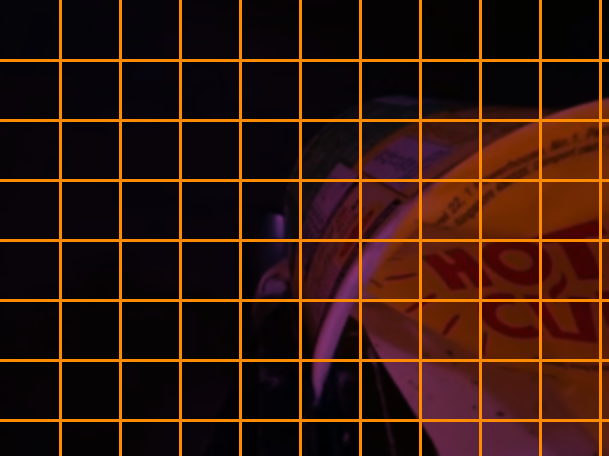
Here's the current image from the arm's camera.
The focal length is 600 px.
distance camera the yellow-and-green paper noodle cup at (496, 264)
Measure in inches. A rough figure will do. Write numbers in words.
five inches
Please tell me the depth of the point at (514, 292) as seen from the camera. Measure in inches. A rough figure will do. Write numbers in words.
six inches
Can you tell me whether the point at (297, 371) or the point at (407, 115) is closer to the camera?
the point at (297, 371)
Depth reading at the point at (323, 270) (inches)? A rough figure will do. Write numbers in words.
three inches
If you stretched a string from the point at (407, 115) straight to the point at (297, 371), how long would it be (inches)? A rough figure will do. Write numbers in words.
three inches
